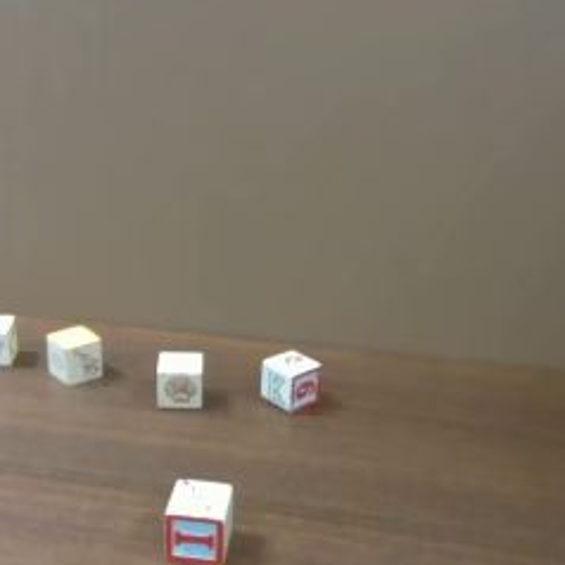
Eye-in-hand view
The span of the whitish drawn-on cube at (200, 509) from edge to edge is 1.3 inches.
